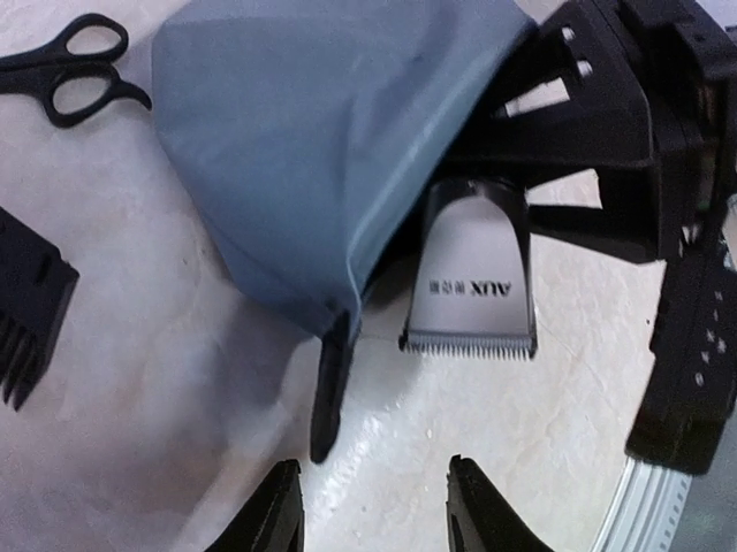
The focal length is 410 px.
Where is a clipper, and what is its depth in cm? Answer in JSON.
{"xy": [472, 309], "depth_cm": 12.3}
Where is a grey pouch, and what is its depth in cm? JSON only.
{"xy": [311, 115], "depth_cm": 10.0}
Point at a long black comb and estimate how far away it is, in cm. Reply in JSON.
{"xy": [37, 281], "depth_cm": 8.7}
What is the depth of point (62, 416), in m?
0.096
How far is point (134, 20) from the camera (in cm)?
12.9
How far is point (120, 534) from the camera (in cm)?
9.5
